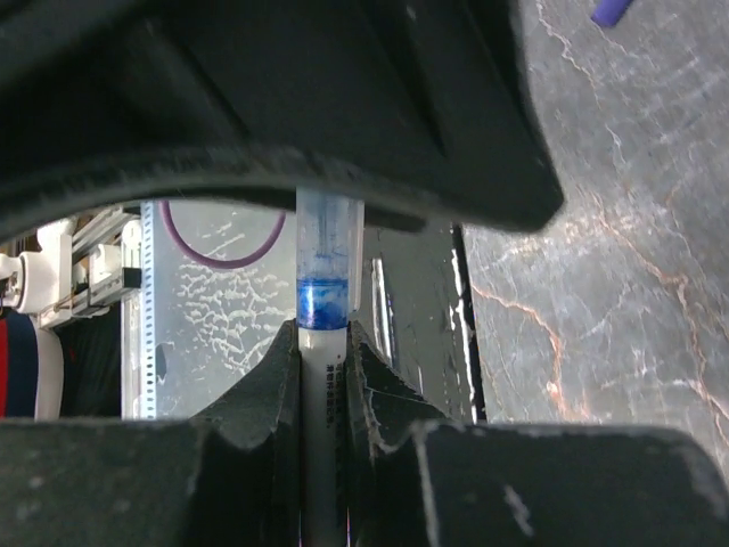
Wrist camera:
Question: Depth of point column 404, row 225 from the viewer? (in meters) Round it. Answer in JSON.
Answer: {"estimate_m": 0.15}

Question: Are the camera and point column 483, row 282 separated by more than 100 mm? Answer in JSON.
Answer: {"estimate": true}

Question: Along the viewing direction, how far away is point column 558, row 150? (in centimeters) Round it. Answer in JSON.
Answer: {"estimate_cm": 28}

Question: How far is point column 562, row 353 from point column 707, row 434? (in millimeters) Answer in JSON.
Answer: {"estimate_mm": 71}

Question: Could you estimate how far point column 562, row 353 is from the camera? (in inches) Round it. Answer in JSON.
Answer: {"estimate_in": 11}

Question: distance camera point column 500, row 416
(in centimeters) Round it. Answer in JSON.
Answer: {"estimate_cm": 30}

